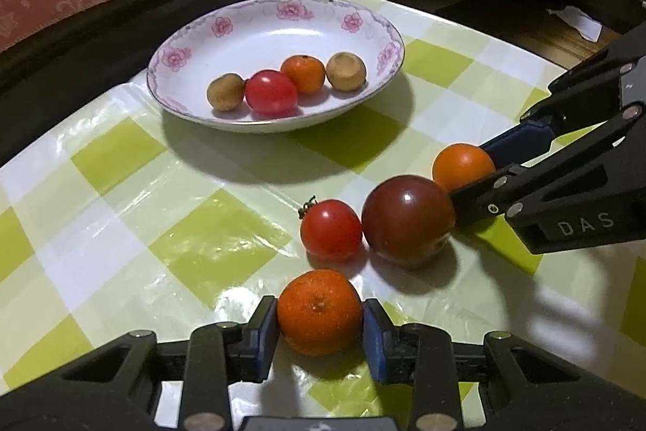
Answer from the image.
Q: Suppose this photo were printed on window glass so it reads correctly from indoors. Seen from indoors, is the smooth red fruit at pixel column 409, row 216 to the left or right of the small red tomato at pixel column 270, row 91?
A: right
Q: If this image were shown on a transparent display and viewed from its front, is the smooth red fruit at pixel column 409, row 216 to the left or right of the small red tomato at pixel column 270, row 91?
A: right
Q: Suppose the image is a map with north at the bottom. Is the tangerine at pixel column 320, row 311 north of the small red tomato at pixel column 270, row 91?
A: yes
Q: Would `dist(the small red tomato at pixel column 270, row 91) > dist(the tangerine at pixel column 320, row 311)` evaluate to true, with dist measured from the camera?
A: yes
